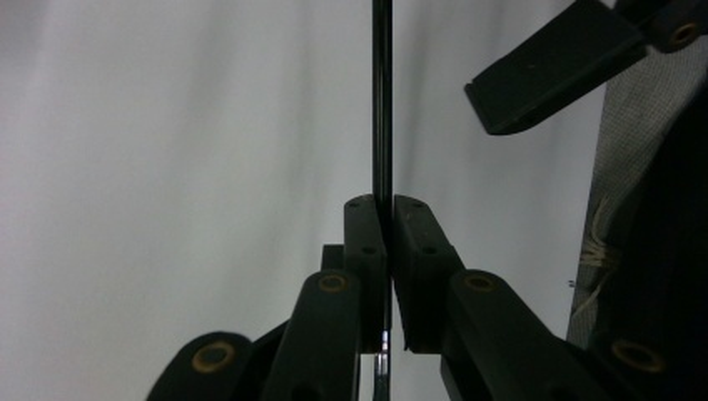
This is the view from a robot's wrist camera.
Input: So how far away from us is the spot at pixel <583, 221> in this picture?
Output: roughly 16.4 cm
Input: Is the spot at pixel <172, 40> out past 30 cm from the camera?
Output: no
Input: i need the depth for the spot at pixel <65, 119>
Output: roughly 15.7 cm
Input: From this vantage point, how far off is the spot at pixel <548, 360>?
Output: roughly 4.9 cm
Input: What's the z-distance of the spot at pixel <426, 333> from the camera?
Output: roughly 7.4 cm
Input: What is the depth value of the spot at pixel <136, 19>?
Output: roughly 16.0 cm
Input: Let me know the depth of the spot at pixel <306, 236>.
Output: roughly 15.9 cm
